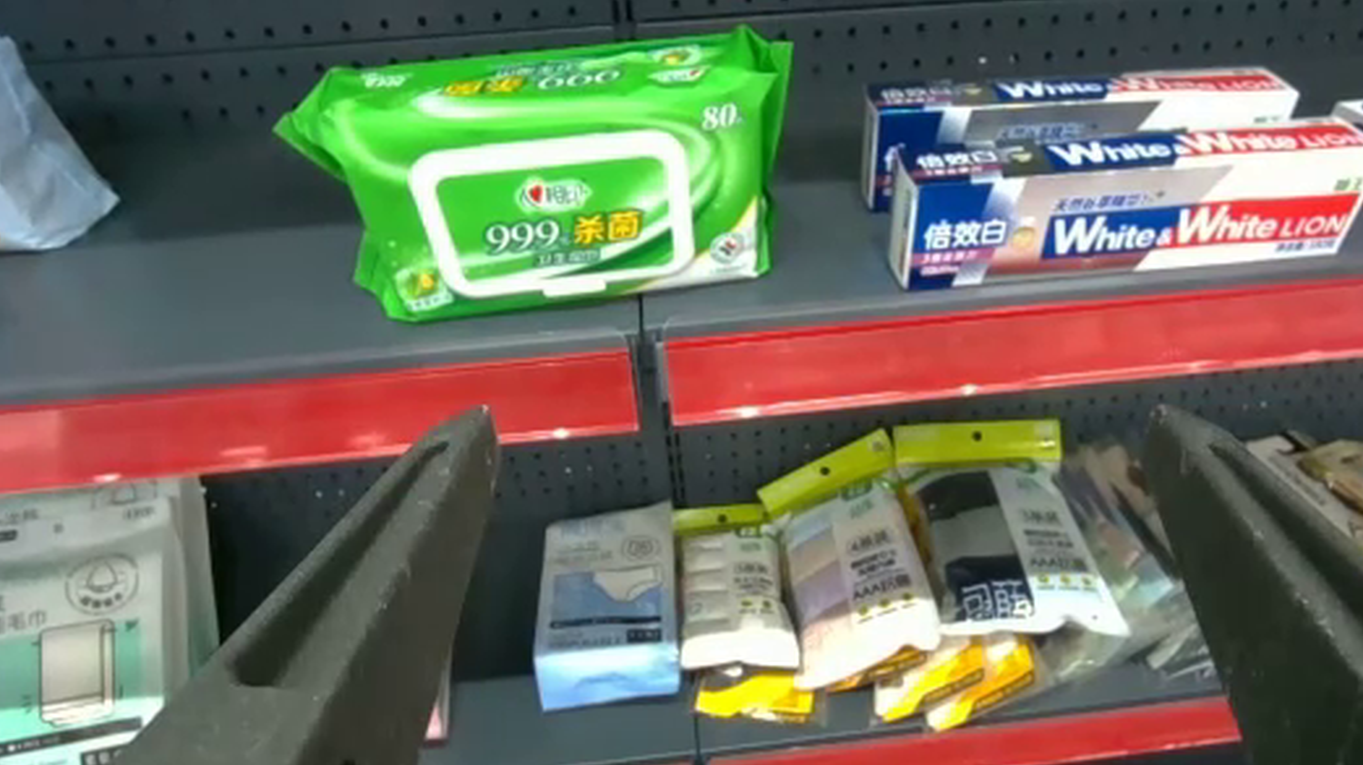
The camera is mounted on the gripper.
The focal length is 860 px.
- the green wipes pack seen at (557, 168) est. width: 11 centimetres
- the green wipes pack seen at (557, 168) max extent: 19 centimetres
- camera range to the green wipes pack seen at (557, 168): 37 centimetres
